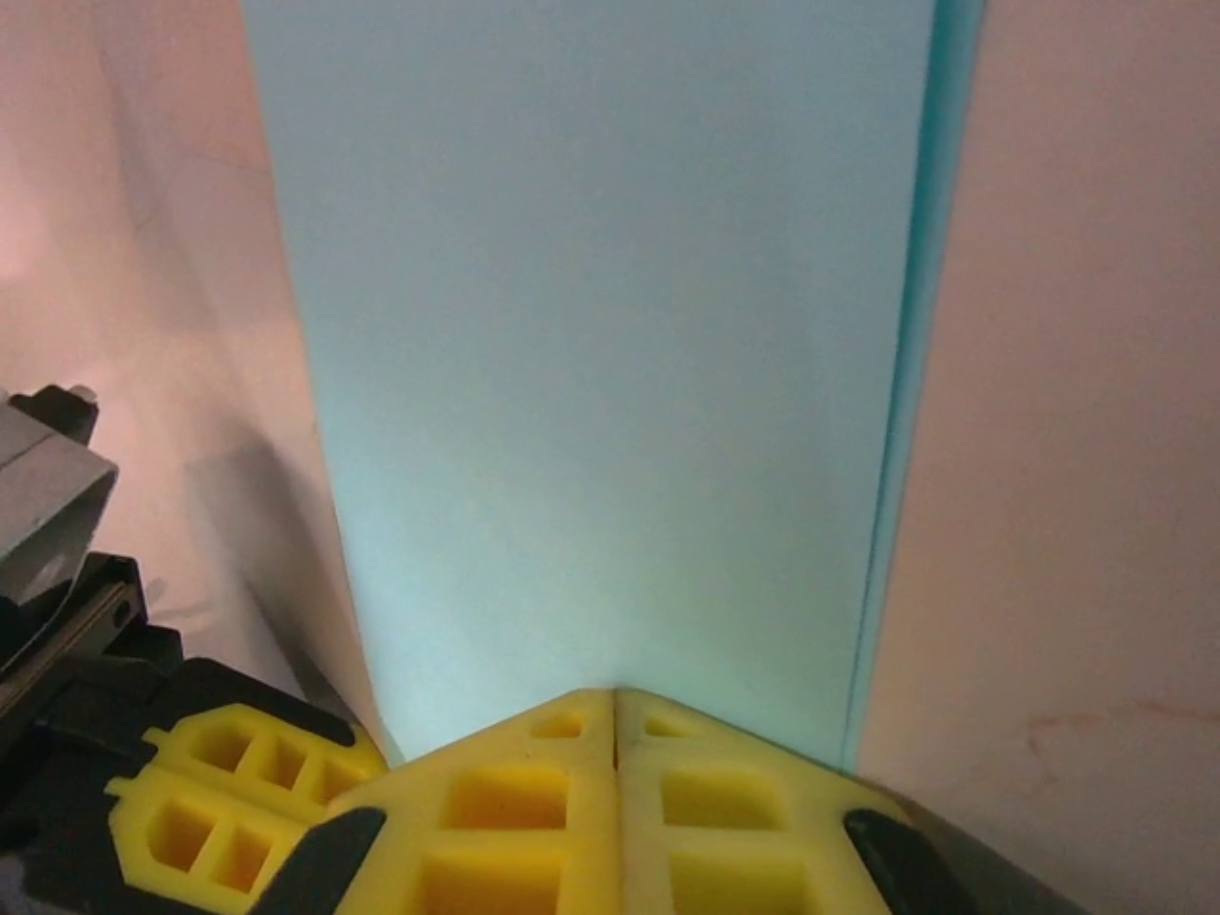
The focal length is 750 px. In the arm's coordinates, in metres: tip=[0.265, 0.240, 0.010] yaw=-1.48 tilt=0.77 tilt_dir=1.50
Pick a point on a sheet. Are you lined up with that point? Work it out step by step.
Sheet: pixel (593, 344)
Spot straight below the gripper: (619, 723)
Error right in the picture ≈ -0.003 m
Error up in the picture ≈ 0.047 m
Picture right, in the arm's axes = (cos(yaw), sin(yaw)) = (cos(-1.48), sin(-1.48)) = (0.091, -0.996)
Picture up, in the arm's axes = (-sin(yaw), cos(yaw)) = (0.996, 0.091)
Move = error right * picture right + error up * picture up = -0.003 * (0.091, -0.996) + 0.047 * (0.996, 0.091) = (0.047, 0.007) m
Goal = tip + move = (0.265, 0.240) + (0.047, 0.007) = (0.312, 0.247) m
Length of the move = sqrt(0.047^2 + 0.007^2) = 0.048 m
Lined up (within 0.02 m)? 0.048 >= 0.02, so no
